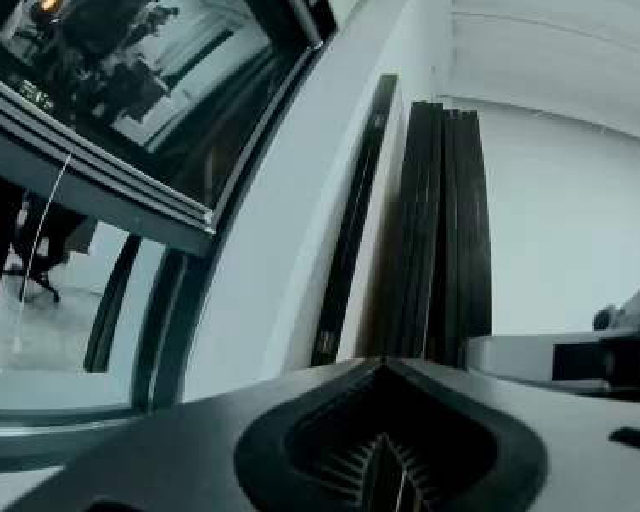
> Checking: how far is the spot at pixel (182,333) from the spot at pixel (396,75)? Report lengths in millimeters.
It comes to 1088 mm.
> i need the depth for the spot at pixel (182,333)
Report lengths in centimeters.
The camera is 73.9 cm from the spot at pixel (182,333).
